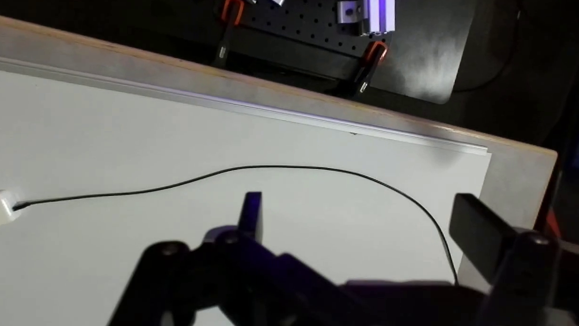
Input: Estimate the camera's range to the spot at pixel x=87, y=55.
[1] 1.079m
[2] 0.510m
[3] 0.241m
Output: 2
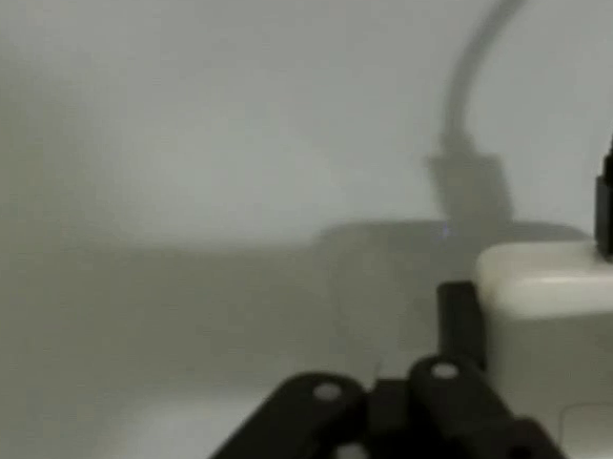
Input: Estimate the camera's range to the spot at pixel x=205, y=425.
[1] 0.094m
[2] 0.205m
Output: 2
